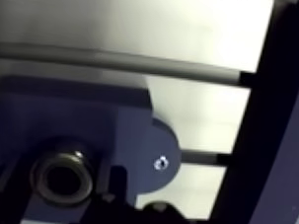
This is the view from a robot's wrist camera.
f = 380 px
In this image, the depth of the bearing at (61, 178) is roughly 17.4 cm.
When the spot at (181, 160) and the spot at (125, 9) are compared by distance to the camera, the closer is the spot at (125, 9).
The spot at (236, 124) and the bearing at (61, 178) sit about 9.8 cm from each other.
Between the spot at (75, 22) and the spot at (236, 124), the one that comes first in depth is the spot at (75, 22).
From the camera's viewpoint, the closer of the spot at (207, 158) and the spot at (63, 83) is the spot at (63, 83).
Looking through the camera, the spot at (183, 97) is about 19.7 cm away.
